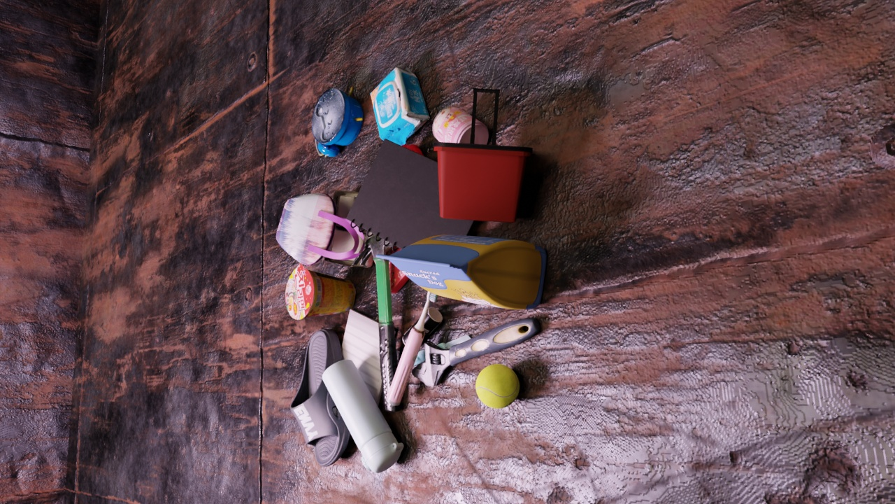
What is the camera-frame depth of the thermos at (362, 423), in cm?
115.9
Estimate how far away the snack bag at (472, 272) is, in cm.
93.8
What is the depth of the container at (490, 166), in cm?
96.8
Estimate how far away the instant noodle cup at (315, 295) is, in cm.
126.4
